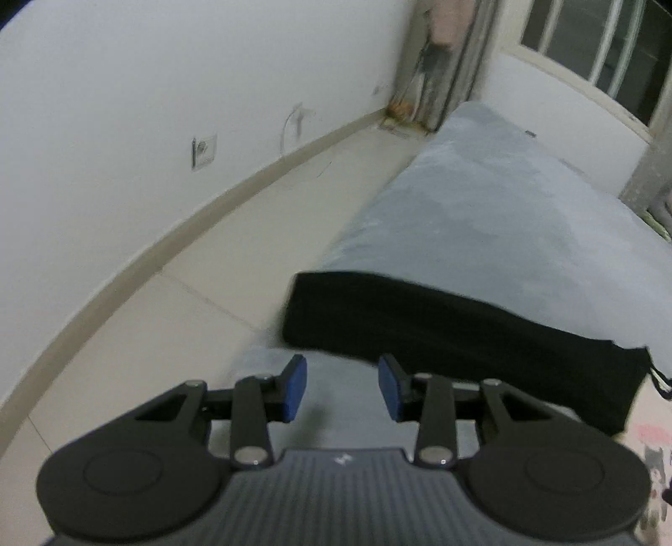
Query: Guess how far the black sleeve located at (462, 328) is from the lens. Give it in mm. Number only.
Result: 284
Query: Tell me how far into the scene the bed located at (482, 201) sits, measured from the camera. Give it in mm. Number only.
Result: 503
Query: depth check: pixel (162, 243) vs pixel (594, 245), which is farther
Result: pixel (162, 243)
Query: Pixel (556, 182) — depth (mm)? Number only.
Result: 772
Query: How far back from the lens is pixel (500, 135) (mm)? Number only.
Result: 913
